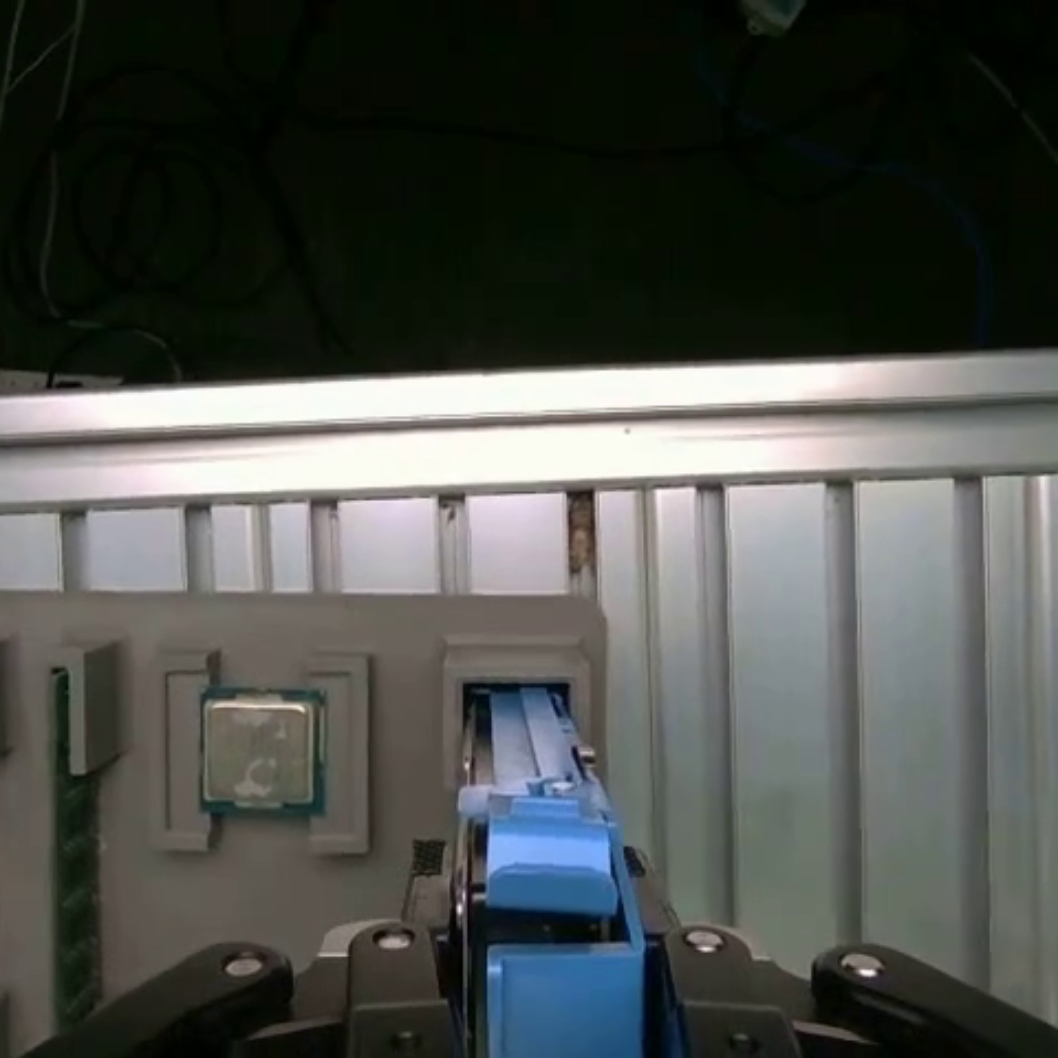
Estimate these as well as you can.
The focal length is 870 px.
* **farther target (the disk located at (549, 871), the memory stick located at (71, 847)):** The memory stick.
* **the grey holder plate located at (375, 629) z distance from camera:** 26.5 centimetres.
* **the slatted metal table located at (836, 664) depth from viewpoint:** 27.0 centimetres.
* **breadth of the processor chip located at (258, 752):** 3.6 centimetres.
